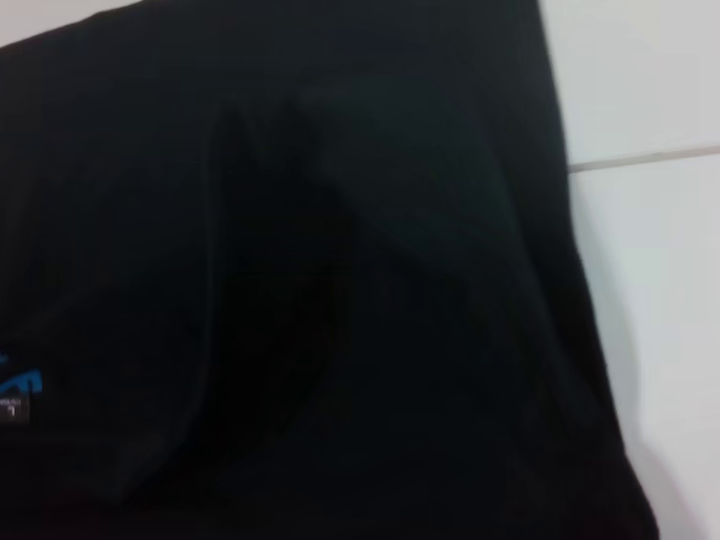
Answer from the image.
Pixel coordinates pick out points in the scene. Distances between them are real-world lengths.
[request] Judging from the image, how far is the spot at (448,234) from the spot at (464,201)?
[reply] 0.018 meters
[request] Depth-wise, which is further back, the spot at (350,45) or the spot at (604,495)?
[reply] the spot at (350,45)
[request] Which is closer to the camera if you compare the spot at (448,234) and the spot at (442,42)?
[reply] the spot at (448,234)
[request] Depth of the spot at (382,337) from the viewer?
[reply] 0.289 meters
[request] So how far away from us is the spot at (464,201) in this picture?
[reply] 0.309 meters
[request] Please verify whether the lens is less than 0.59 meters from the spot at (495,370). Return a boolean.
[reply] true
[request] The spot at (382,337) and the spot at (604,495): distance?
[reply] 0.098 meters
